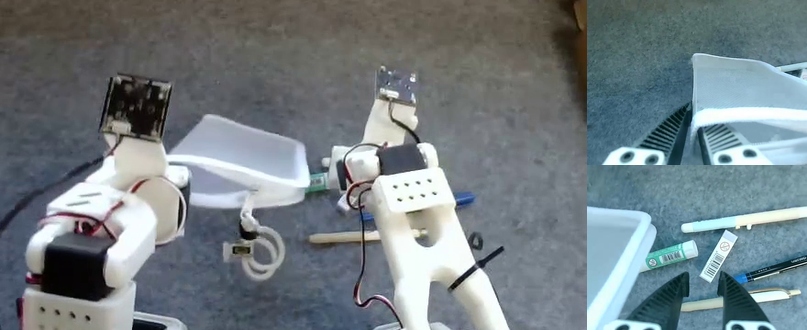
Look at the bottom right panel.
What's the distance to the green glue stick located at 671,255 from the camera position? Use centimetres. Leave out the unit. 17.6
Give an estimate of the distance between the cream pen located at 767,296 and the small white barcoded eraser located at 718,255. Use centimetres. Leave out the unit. 7.1
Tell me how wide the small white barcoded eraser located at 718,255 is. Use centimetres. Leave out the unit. 1.6
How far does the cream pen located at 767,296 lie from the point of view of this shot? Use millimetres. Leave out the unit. 172
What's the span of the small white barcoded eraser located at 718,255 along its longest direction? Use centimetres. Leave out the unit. 6.0
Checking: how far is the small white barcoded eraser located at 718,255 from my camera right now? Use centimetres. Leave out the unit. 17.0
